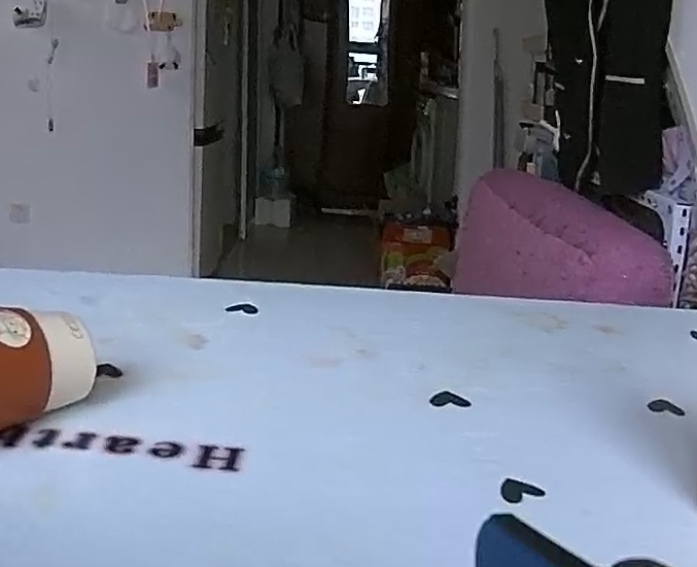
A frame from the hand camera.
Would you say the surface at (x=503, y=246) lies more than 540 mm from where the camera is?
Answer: Yes
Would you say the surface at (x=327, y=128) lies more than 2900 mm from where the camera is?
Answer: Yes
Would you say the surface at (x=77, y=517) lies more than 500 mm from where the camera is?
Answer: No
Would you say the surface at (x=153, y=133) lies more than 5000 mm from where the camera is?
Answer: No
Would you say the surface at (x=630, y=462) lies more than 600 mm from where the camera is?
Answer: No
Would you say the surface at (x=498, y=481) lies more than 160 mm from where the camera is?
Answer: Yes
